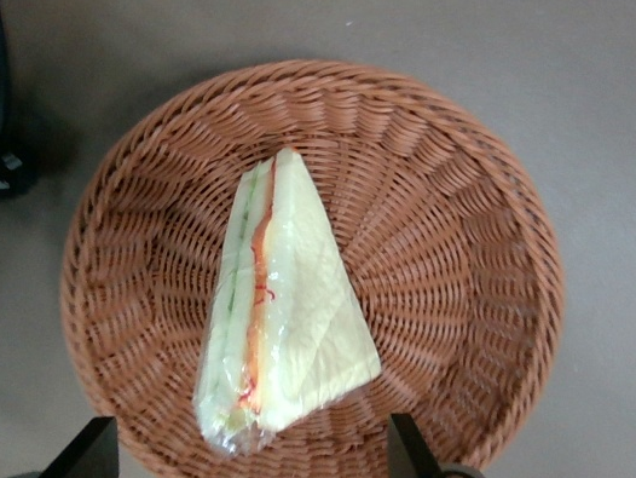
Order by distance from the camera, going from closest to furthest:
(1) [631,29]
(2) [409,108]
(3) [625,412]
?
1. (2) [409,108]
2. (1) [631,29]
3. (3) [625,412]

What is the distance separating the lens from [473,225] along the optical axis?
296 mm

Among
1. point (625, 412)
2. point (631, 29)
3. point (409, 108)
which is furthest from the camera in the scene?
point (625, 412)

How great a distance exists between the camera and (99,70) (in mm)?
296

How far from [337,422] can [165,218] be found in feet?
0.613

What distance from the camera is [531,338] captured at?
27.8 cm

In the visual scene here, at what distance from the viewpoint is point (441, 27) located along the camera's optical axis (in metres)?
0.286

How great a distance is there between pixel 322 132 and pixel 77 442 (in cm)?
21.9

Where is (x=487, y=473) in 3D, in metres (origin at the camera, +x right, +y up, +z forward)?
(0.132, -0.182, 0.362)

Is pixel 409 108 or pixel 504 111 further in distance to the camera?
pixel 504 111

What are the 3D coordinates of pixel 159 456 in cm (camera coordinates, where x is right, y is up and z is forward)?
(-10.4, -14.2, 30.5)

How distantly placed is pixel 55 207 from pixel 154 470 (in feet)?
0.613

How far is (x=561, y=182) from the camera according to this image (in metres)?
0.307

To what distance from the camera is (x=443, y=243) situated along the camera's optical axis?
0.303 m

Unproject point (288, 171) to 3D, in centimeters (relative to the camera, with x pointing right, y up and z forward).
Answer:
(-1.6, 3.6, 25.3)

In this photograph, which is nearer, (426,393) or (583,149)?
(583,149)

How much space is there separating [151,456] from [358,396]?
0.465ft

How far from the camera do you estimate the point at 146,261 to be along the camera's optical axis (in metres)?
0.312

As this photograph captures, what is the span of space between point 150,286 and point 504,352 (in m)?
0.236

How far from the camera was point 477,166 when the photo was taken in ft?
0.839

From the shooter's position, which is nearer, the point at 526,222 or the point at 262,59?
the point at 526,222

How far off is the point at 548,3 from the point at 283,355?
10.20 inches

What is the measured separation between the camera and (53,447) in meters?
0.365
